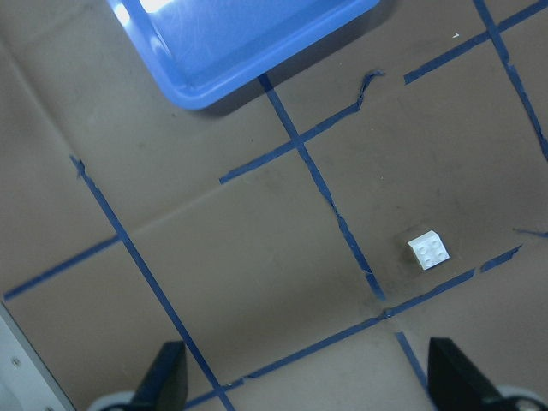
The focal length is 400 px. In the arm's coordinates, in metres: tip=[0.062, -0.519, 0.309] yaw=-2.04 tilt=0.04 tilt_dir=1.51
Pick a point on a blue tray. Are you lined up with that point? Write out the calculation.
Blue tray: pixel (202, 47)
Spot straight below the gripper: (295, 220)
Gap right in the image ≈ -0.099 m
Gap up in the image ≈ 0.199 m
Image right, in the arm's axes = (cos(yaw), sin(yaw)) = (cos(-2.04), sin(-2.04)) = (-0.452, -0.892)
Image up, in the arm's axes = (-sin(yaw), cos(yaw)) = (0.892, -0.452)
Move = gap right × image right + gap up × image up = -0.099 × (-0.452, -0.892) + 0.199 × (0.892, -0.452) = (0.222, -0.002) m
Goal = tip + move = (0.062, -0.519) + (0.222, -0.002) = (0.284, -0.521) m
Length of the move = √(0.222² + (-0.002)²) = 0.222 m
Lined up (within 0.02 m)? 0.222 ≥ 0.02, so no
